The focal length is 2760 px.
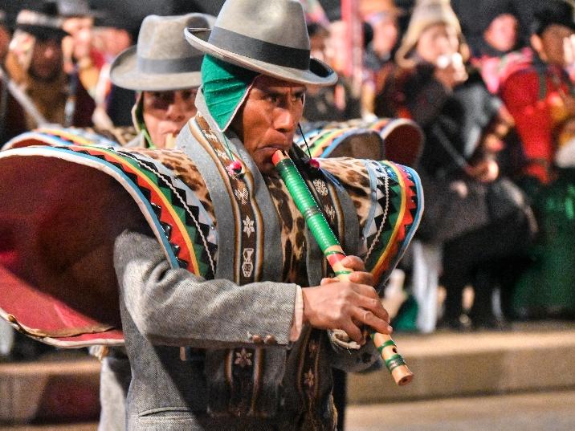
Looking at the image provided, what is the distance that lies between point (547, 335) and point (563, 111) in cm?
131

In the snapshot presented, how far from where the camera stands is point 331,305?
4910mm

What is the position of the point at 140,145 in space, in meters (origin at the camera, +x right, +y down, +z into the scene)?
(-0.43, -0.20, 8.09)

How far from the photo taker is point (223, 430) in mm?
5426

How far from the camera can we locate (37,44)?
13.1m

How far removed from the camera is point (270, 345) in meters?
5.04

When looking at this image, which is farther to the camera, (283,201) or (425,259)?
(425,259)

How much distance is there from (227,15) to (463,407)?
9186 millimetres

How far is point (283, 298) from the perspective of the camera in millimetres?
5004

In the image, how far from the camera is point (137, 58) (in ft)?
28.3

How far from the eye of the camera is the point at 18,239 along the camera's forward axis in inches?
231

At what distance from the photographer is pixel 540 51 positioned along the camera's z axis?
16.5 m

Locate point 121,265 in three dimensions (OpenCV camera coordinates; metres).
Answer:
(-0.32, 0.09, 5.24)

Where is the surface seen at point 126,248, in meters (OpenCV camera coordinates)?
(-0.31, 0.06, 5.25)

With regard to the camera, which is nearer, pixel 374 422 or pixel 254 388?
pixel 254 388

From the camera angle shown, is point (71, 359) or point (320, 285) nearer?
point (320, 285)

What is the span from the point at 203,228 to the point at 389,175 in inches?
30.4

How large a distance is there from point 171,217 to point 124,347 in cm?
217

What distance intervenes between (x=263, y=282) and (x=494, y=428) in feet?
27.4

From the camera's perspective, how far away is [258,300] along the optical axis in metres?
5.01

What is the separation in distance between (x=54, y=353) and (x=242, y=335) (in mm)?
8440
